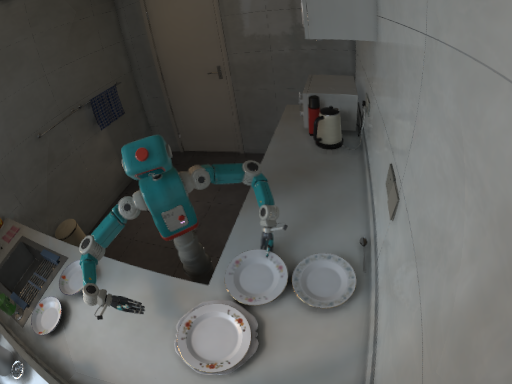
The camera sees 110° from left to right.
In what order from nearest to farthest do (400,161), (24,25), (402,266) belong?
(402,266) < (400,161) < (24,25)

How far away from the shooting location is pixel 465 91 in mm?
280

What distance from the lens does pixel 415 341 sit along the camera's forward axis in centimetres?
37.7

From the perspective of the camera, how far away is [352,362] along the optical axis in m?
0.66

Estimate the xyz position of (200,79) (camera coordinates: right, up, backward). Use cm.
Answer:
(-60.3, 122.2, -267.6)

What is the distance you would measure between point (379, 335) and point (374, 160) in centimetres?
78.7

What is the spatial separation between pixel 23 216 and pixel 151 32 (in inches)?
88.57

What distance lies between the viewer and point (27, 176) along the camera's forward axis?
5.470ft

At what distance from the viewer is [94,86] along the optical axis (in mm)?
2270

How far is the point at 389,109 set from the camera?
0.83 m

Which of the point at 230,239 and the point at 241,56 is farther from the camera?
the point at 241,56

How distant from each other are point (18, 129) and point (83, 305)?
1687mm

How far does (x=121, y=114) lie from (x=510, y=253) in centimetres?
316.2

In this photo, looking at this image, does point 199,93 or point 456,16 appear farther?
point 199,93

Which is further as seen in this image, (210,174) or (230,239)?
(230,239)

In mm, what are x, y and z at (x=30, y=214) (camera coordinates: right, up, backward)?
(-1943, -194, -1714)

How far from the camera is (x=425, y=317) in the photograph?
36.3 centimetres

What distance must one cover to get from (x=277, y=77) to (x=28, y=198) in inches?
101.38

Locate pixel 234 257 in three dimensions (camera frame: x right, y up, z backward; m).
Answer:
(-0.085, -0.260, -1.034)

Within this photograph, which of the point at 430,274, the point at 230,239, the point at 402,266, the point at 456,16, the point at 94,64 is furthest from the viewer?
the point at 94,64

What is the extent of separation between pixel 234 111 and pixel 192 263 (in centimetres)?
200.3

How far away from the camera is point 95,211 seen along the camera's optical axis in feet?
8.18

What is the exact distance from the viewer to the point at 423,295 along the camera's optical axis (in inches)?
15.62
